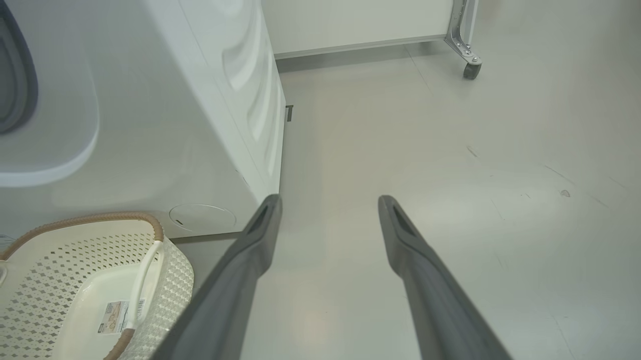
> Work out how far the basket located at 60,260 is from the camera's viewpoint.
about 15.8 in
> checking depth order, point 423,20 or point 165,166 nearer the camera?
point 165,166
> Find the depth of the washer located at 165,125.
about 10.1 in
> With point 380,182 as zero, what's the depth of point 542,72?
about 7.4 in
> how far between the basket located at 60,260 and the washer located at 165,125
about 14.8 in
> How far away from the viewer does point 216,211 sit?
about 15.4 in
